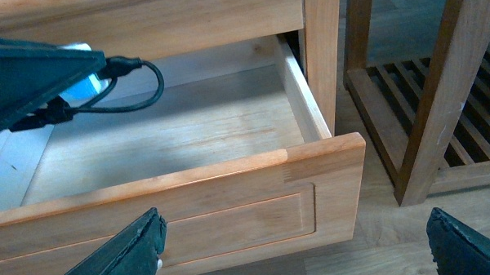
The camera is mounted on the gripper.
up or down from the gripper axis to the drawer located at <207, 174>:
Down.
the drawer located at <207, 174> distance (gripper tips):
13.5 cm.
